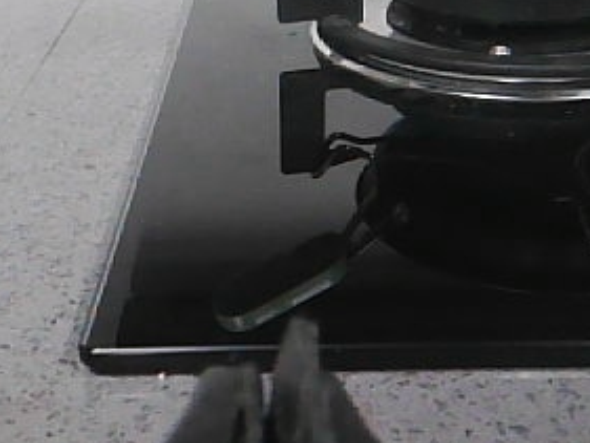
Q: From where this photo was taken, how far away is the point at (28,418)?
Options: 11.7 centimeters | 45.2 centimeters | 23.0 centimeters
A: 23.0 centimeters
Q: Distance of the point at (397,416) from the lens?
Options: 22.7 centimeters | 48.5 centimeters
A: 22.7 centimeters
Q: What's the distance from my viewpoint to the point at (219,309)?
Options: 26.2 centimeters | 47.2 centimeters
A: 26.2 centimeters
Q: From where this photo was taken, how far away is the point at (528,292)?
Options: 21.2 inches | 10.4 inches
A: 10.4 inches
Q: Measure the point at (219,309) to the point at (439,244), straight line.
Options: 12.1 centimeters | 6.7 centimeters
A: 6.7 centimeters
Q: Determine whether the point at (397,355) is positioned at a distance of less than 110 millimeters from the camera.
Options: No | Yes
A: No
